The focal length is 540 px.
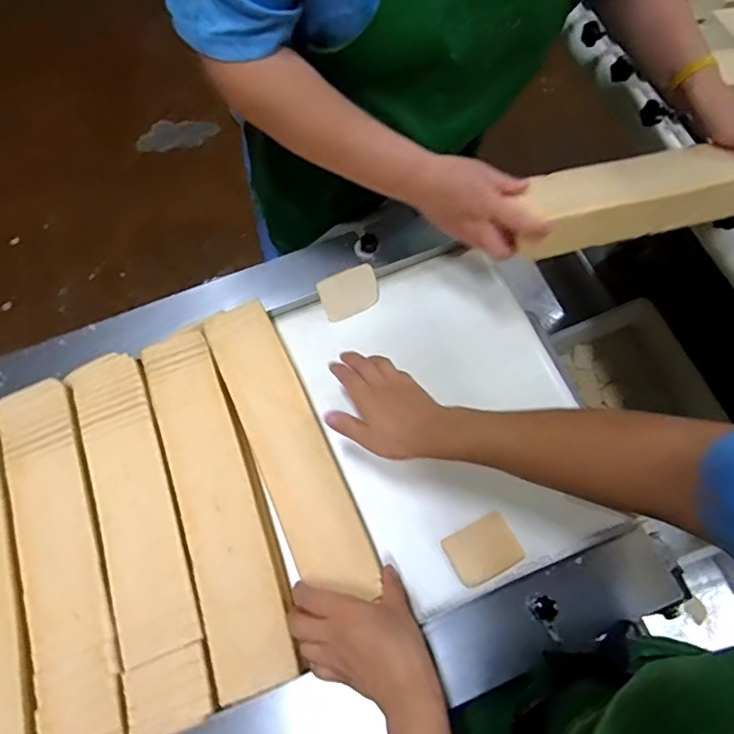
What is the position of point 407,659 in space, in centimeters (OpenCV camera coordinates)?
(3.3, 23.9, 44.3)

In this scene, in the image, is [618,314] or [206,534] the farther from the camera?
[618,314]

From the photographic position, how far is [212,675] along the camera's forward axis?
19.66 inches

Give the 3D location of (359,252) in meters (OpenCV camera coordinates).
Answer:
(-0.010, -0.153, 0.731)

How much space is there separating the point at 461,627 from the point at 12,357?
62.6 cm

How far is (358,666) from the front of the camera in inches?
17.94

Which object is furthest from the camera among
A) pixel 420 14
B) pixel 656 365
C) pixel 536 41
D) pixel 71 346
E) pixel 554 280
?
pixel 554 280

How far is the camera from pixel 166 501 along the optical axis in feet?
1.85

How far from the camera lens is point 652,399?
156.8 cm

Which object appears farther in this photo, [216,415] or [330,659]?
[216,415]

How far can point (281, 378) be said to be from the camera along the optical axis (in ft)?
1.99

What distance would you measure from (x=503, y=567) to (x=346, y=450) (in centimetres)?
21.3

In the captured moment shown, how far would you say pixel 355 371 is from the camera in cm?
58.6

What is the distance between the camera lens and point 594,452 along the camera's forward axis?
1.392 ft

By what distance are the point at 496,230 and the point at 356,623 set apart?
0.40 meters

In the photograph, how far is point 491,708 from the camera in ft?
2.08

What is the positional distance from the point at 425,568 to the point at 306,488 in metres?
0.16

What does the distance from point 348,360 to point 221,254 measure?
1439 mm

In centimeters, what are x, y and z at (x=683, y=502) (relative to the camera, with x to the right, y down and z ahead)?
(22.9, 9.8, 39.4)

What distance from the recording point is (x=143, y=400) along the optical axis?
0.61m

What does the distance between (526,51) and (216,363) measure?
0.48 metres

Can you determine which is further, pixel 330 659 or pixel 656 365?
pixel 656 365

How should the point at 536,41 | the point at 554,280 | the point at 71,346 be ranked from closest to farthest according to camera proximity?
the point at 536,41
the point at 71,346
the point at 554,280
